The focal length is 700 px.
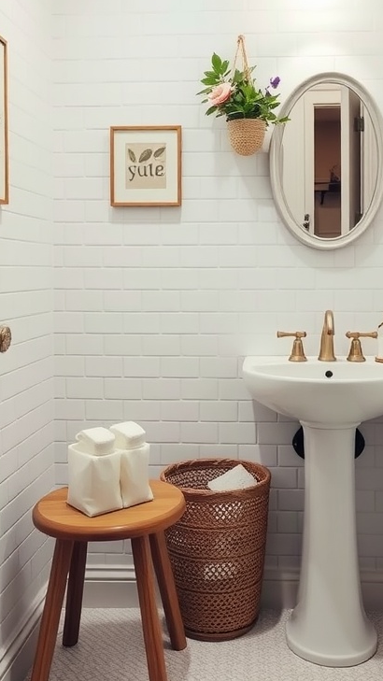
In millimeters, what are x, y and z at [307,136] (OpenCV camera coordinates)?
(414, -726, 2465)

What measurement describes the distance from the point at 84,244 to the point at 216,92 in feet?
2.35

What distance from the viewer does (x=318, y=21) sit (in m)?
2.45

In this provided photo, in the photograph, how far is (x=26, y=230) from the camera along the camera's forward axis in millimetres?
2231

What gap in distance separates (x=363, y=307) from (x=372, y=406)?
0.54 metres

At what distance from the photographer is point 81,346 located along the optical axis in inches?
102

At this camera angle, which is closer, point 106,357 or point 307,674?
point 307,674

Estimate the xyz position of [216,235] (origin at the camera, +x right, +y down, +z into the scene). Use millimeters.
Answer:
(90, -379, 2531)

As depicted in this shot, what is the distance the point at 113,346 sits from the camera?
2597mm

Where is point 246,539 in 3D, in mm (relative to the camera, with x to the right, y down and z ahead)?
(179, 647, 2318)

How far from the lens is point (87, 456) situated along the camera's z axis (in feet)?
6.57

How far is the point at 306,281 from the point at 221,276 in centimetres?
31

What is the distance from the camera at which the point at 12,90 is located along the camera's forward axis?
2.10 m

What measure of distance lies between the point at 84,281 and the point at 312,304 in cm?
83

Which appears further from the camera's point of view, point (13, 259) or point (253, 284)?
point (253, 284)

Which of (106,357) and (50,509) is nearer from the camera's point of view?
(50,509)

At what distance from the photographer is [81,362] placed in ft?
8.54

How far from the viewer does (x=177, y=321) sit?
2569 mm

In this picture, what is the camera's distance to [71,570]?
228cm

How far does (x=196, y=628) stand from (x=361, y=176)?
1.64m

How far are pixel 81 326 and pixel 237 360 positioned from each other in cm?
58
